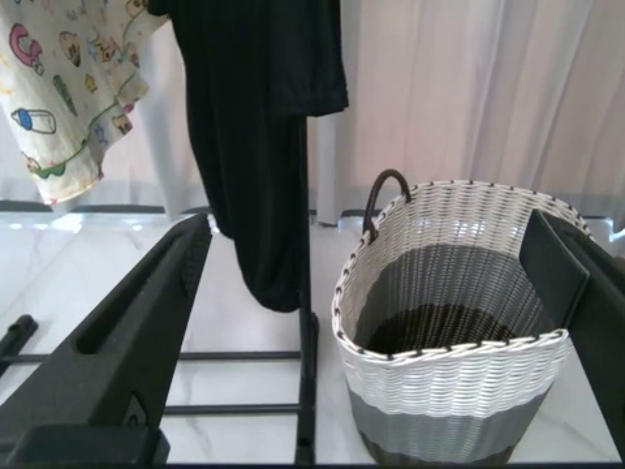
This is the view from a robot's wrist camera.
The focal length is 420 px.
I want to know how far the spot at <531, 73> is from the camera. The range from the camera to the spot at <531, 73> is 120.8 cm.
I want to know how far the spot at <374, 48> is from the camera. The range from the camera to the spot at <374, 48> is 121.9 cm.
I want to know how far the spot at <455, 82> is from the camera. The range from the camera to the spot at <455, 82> is 126.6 cm.
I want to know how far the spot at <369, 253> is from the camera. The range from the camera to the spot at <369, 253> is 66.5 cm.
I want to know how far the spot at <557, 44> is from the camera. The range from the camera to the spot at <557, 44> is 114.9 cm.
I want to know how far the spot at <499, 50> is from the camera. The range from the camera to the spot at <499, 50> is 117.7 cm.
